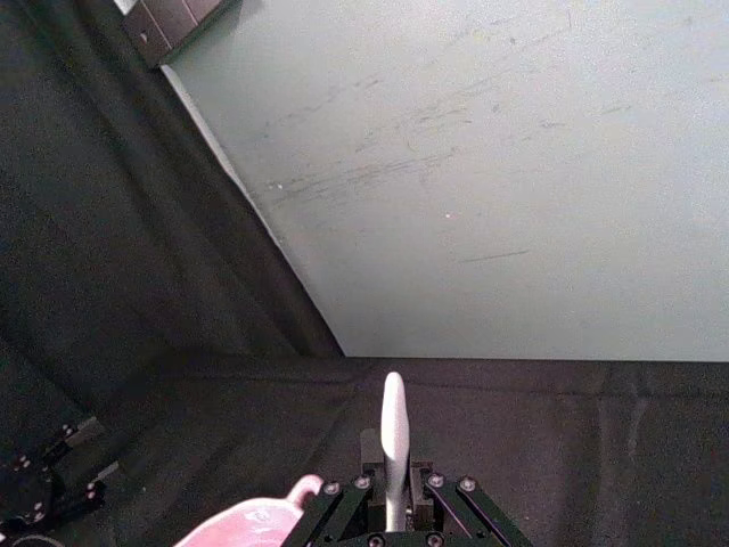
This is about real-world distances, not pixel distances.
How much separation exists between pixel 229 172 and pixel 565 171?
642 millimetres

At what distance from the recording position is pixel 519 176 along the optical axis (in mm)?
650

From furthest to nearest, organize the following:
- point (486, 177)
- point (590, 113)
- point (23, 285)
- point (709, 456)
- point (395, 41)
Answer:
1. point (23, 285)
2. point (486, 177)
3. point (395, 41)
4. point (590, 113)
5. point (709, 456)

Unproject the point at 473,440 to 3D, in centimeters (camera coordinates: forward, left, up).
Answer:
(38.5, -9.4, -14.3)

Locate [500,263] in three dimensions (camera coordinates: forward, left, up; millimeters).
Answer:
(754, -230, 18)

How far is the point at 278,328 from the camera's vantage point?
1037 millimetres

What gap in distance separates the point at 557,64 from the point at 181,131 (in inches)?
26.51

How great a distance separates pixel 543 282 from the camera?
2.403 feet

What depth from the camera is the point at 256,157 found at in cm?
88.6

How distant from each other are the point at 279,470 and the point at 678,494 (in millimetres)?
348

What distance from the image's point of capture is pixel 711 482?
27.7 cm

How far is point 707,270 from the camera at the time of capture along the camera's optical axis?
0.602 metres

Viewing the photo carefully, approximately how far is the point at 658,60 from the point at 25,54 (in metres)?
0.940

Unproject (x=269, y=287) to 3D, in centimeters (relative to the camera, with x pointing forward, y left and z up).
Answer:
(99.3, 20.9, -3.0)

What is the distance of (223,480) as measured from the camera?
0.489 metres

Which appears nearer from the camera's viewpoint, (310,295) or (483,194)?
(483,194)

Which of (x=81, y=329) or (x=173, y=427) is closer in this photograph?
(x=173, y=427)

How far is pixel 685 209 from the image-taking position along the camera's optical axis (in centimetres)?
57.1

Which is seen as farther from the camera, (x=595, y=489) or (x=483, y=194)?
(x=483, y=194)

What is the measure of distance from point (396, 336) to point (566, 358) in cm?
35.0

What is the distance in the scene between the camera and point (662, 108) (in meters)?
0.521

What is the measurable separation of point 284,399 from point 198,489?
0.452 ft

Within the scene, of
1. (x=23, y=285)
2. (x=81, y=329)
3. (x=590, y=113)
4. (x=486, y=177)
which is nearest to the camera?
(x=590, y=113)
